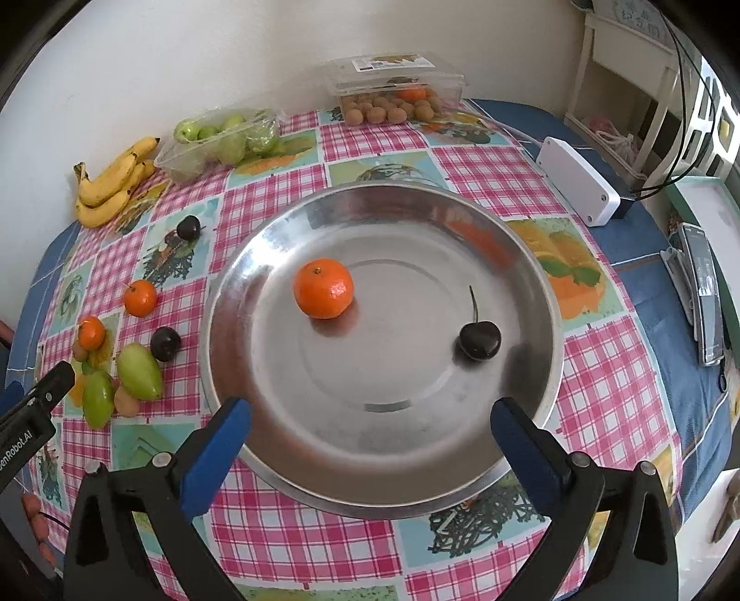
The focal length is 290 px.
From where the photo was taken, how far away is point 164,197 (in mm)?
307

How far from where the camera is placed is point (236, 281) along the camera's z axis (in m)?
0.192

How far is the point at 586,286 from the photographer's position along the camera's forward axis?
0.643 ft

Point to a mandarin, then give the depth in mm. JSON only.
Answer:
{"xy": [324, 295], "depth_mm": 175}

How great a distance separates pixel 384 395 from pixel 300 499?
0.271 ft

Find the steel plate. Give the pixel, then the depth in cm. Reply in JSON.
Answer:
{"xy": [259, 259], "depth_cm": 20.5}

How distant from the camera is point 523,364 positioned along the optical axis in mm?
165

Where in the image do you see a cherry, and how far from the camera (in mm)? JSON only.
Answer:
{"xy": [478, 341], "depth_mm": 165}

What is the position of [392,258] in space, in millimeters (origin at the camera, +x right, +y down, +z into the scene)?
(19, -47, 220)

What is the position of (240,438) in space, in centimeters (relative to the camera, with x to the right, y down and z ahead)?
(-4.8, 4.5, 9.1)

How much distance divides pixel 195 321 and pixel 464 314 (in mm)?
217

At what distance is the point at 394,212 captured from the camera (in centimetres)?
22.6

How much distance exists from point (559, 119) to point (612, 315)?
0.519 m

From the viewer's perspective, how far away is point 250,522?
0.138 m

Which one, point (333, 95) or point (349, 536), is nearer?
point (349, 536)

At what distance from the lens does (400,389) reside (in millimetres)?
175

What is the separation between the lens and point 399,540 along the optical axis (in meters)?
0.131

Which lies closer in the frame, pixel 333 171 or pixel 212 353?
pixel 212 353

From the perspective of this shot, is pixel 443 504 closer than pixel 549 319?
Yes

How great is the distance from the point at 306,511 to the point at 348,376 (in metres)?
0.094
